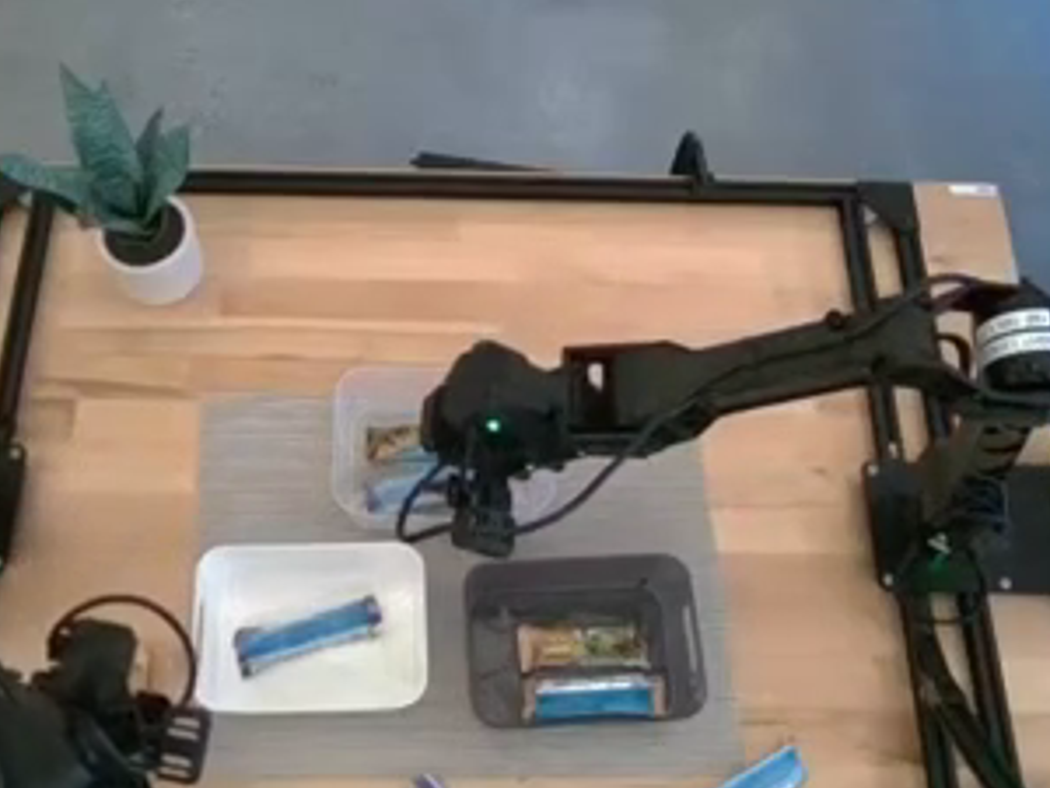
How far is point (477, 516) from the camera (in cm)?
90.0
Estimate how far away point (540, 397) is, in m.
0.814
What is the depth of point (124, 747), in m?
0.848
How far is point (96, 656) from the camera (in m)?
0.819
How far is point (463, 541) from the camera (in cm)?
89.5
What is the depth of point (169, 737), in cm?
83.8
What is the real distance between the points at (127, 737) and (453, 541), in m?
0.290
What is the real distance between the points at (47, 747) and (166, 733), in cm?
18.4
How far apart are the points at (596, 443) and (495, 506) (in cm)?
14.0
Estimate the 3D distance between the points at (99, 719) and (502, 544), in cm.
33.4
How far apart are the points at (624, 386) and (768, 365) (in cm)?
10.4
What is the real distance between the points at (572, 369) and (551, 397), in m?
0.032
